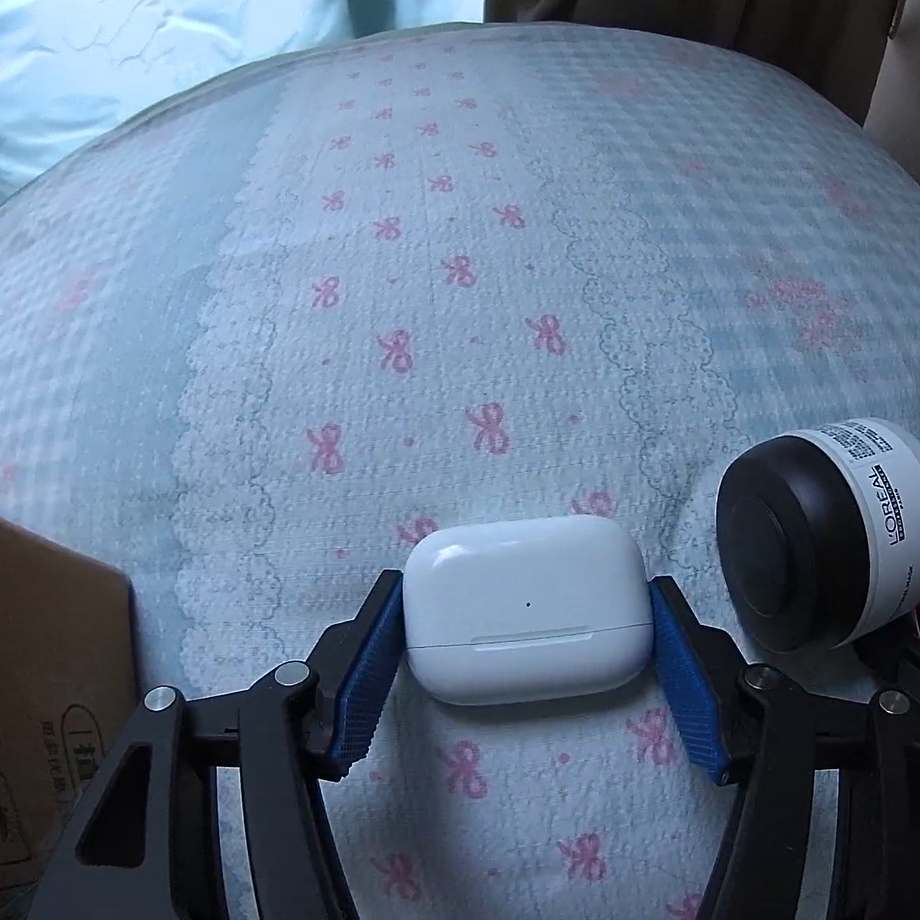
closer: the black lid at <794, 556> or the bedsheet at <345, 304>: black lid
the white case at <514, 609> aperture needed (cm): 5.5
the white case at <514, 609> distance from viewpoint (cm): 10.1
